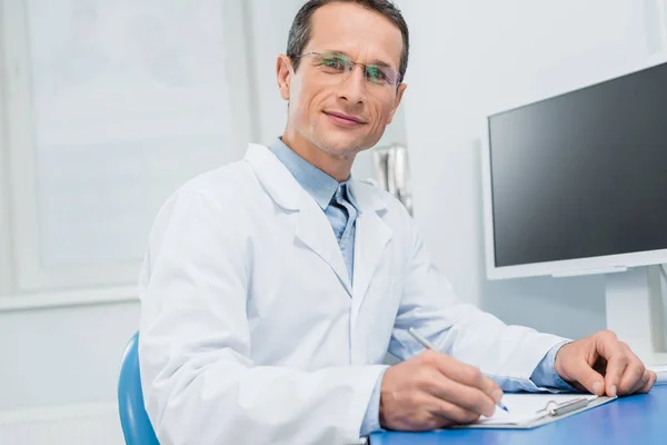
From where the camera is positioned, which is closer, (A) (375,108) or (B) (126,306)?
(A) (375,108)

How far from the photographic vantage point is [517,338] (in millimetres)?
1307

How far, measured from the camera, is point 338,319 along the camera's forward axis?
126 cm

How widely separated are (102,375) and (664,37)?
6.70 ft

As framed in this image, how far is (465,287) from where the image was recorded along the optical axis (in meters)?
2.06

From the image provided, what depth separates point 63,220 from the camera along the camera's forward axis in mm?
2834

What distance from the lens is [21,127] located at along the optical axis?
112 inches

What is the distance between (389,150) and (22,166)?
1.35 meters

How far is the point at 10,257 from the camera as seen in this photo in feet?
9.24

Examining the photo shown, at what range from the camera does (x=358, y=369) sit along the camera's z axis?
885mm

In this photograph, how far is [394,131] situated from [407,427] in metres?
1.89

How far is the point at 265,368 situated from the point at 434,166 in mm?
1290

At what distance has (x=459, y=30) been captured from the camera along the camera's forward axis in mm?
2078

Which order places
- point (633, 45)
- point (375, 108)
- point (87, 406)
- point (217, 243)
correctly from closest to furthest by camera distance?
1. point (217, 243)
2. point (375, 108)
3. point (633, 45)
4. point (87, 406)

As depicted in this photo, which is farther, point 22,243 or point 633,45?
point 22,243

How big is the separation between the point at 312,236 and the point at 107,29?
192cm

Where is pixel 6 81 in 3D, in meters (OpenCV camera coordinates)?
(-1.18, -0.51, 2.85)

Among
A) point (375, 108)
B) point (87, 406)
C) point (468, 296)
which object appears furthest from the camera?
point (87, 406)

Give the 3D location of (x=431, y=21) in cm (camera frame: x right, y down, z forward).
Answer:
(26, -54, 213)

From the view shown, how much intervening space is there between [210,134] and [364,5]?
1561 mm

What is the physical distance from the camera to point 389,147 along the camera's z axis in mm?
2396

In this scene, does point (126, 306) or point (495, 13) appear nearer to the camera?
point (495, 13)

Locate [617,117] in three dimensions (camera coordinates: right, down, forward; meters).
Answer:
(0.55, -0.20, 1.52)
